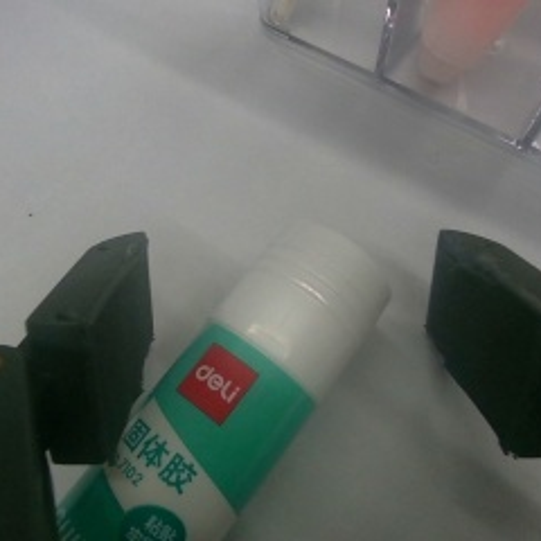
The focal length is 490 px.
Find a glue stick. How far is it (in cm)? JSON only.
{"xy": [213, 429], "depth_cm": 7.5}
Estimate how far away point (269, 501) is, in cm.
9.2
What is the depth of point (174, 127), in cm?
13.2
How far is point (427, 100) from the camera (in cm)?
12.8
